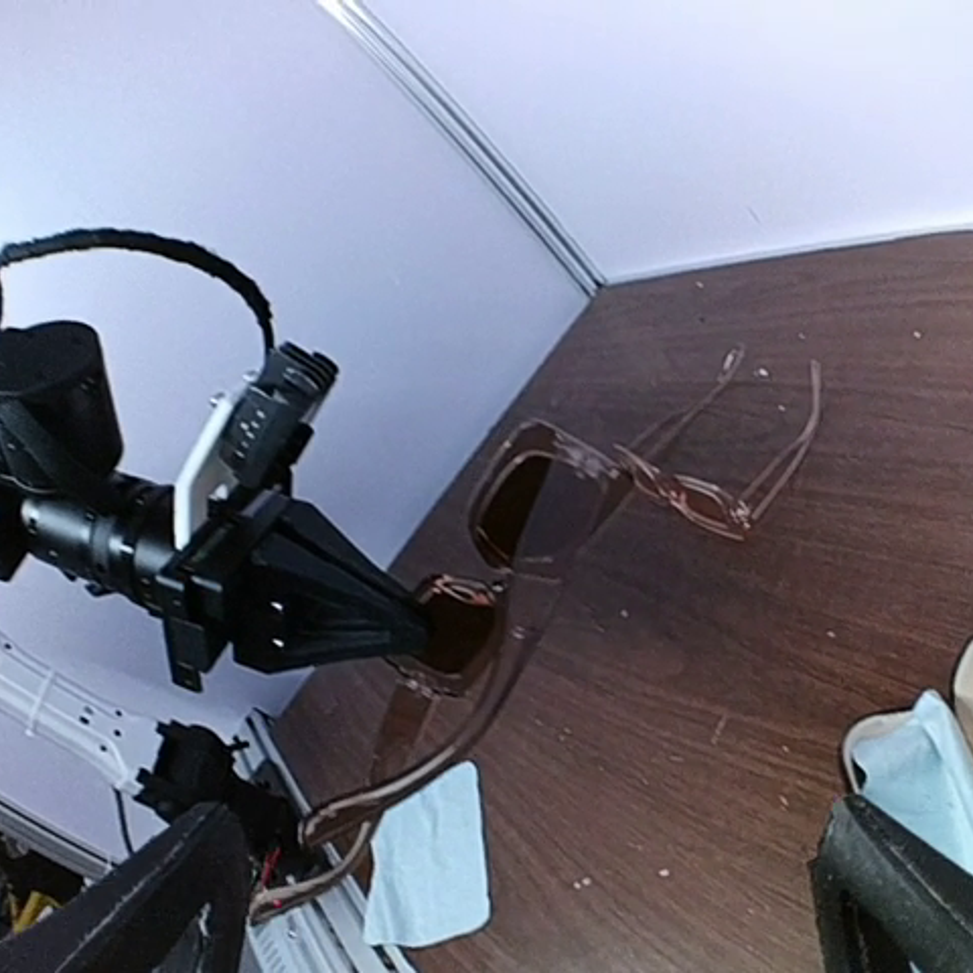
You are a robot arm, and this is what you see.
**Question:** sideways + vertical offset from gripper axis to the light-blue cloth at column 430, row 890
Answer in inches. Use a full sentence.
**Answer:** It's 2.5 inches left and 13.2 inches down.

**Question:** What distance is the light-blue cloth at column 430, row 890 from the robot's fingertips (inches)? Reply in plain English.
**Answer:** Distance from the fingertips to the light-blue cloth at column 430, row 890: 15.6 inches.

